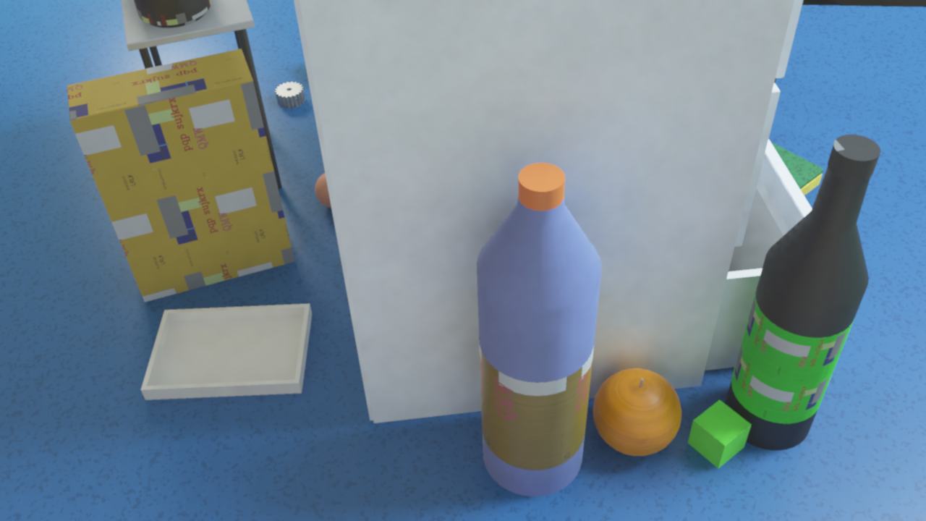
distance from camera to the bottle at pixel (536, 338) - 0.611 meters
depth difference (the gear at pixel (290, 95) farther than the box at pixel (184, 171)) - 0.332 meters
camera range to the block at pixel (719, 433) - 0.750 meters
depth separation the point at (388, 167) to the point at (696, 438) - 0.157 meters
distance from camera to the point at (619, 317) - 0.750 meters
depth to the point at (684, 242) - 0.697 meters
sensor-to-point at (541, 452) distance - 0.707 meters
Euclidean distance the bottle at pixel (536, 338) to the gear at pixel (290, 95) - 0.693 meters
